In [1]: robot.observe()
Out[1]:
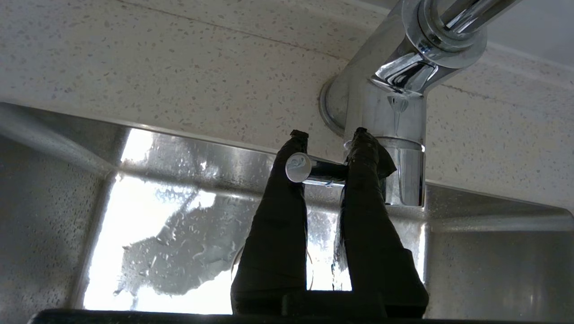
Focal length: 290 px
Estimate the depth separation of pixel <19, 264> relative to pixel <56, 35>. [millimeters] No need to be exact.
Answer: My estimate is 46 mm.
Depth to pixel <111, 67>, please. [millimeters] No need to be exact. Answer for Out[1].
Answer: It's roughly 189 mm from the lens.
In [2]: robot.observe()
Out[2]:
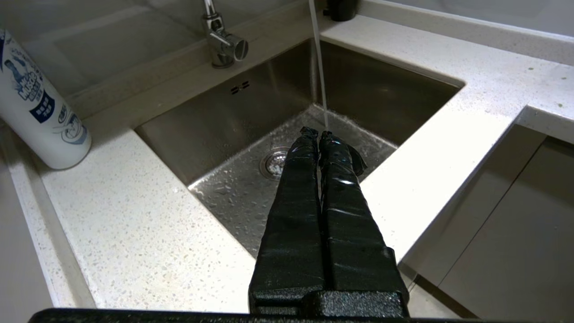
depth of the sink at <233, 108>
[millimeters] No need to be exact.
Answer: Depth: 689 mm.
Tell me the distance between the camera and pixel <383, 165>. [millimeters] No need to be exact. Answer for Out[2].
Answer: Around 417 mm.
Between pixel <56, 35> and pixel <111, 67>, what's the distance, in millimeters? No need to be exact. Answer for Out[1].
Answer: About 38 mm, straight-line.
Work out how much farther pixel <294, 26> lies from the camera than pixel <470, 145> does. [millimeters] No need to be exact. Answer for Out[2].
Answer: Estimated 360 mm.
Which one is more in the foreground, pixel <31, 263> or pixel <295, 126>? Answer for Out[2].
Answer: Going with pixel <31, 263>.
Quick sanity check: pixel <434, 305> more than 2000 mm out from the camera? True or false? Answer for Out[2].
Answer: False
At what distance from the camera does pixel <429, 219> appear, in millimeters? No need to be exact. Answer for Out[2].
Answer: About 354 mm.
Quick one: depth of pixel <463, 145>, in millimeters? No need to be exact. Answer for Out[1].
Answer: Looks like 224 mm.
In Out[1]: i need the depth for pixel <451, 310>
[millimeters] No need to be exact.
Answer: Approximately 408 mm.
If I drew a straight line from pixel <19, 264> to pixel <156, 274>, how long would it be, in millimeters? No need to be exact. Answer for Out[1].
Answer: The distance is about 151 mm.
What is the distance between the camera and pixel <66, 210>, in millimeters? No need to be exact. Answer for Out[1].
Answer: 275 mm, roughly.
